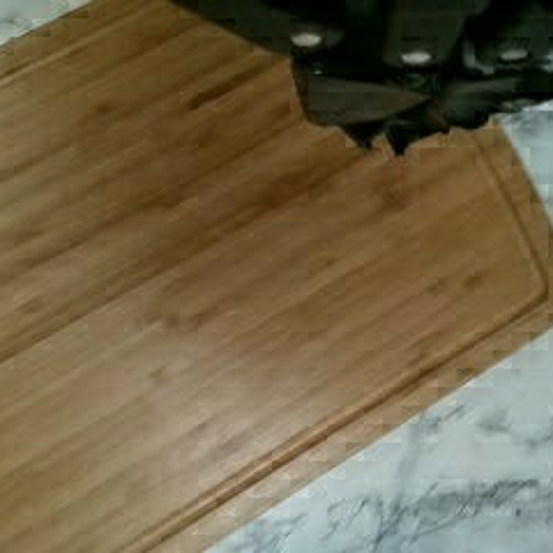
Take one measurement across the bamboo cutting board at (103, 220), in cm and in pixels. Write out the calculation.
True size ≈ 29.7 cm
Edge pixels: (14, 41), (252, 518)
Size in the image = sqrt((252 - 14)^2 + (518 - 41)^2) = 533 px
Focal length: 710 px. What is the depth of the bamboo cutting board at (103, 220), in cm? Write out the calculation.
Distance from the camera = focal length * true size / size in the image = 710 * 29.7 / 533 = 39.6 cm
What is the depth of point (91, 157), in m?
0.398
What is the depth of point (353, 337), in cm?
38.8
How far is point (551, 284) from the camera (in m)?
0.402
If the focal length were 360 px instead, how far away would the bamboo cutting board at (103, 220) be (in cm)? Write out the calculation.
Distance from the camera = focal length * true size / size in the image = 360 * 29.7 / 533 = 20.1 cm
